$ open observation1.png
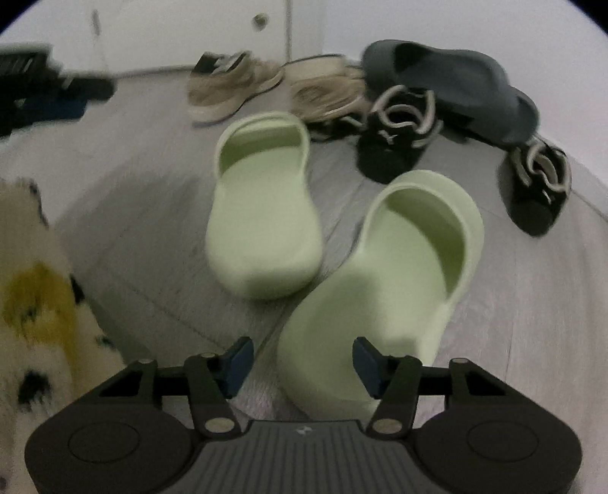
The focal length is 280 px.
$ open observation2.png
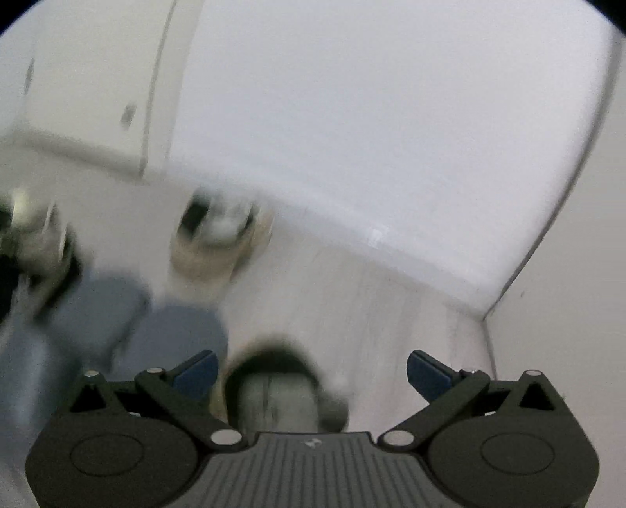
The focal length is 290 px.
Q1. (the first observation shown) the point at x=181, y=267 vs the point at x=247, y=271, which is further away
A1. the point at x=181, y=267

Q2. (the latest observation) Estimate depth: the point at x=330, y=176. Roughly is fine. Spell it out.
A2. four hundred seventy-seven millimetres

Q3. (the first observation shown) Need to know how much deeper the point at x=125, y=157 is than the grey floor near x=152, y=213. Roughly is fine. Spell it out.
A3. eighty-nine millimetres

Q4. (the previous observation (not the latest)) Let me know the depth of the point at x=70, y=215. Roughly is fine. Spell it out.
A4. three hundred five millimetres

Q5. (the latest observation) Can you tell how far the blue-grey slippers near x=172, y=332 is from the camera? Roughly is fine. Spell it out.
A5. two hundred ninety millimetres

